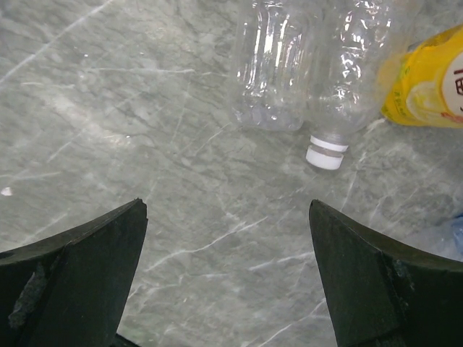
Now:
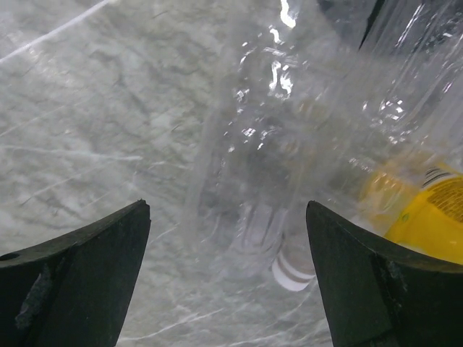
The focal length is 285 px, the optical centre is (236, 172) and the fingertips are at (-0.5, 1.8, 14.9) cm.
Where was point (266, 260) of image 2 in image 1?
[301, 161]
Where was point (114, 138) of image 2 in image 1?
[174, 55]
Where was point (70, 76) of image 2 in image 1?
[144, 12]
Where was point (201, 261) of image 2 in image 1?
[244, 164]
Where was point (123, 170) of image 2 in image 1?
[180, 81]
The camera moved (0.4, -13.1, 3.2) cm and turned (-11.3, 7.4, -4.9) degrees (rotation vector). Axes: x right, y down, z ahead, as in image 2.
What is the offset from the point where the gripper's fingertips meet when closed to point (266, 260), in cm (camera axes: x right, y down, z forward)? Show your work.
Same point in image 1: (301, 161)
Lens distortion: small
Without the rotation = (301, 161) rotated by (11.3, -7.4, 4.9) degrees = (267, 108)
Parallax in y = 108 − 260 = -152 px
Pixels from centre = 108 − 172 = -64 px
Depth = (focal length × move down − pixels from centre × move ahead) ÷ parallax = (285 × (-13.1) − (-64) × 3.2) ÷ (-152) = (-3733.5 − (-204.8)) ÷ (-152) = -3528.7 ÷ (-152) = 23.2 cm
Right of the camera = (x − centre x) × depth ÷ focal length = (266 − 236) × 23.2 ÷ 285 = 2.4 cm
Down from the camera = (y − centre y) × depth ÷ focal length = (260 − 172) × 23.2 ÷ 285 = 7.2 cm
Offset = (right, down, depth) − fingertips = (2.4, 7.2, 23.2) − (-0.5, 1.8, 14.9) = (2.9, 5.4, 8.3) cm
Between the fingers? no
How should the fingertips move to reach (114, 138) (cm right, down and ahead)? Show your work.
Same point in image 1: (174, 55)
Lens distortion: small
Without the rotation = (174, 55) rotated by (11.3, -7.4, 4.9) degrees = (139, -31)
Parallax in y = -31 − 138 = -169 px
Pixels from centre = -31 − 172 = -203 px
Depth = (focal length × move down − pixels from centre × move ahead) ÷ parallax = (285 × (-13.1) − (-203) × 3.2) ÷ (-169) = (-3733.5 − (-649.6)) ÷ (-169) = -3083.9 ÷ (-169) = 18.2 cm
Right of the camera = (x − centre x) × depth ÷ focal length = (114 − 236) × 18.2 ÷ 285 = -7.8 cm
Down from the camera = (y − centre y) × depth ÷ focal length = (138 − 172) × 18.2 ÷ 285 = -2.2 cm
Offset = (right, down, depth) − fingertips = (-7.8, -2.2, 18.2) − (-0.5, 1.8, 14.9) = (-7.3, -4.0, 3.3) cm
Between the fingers? no
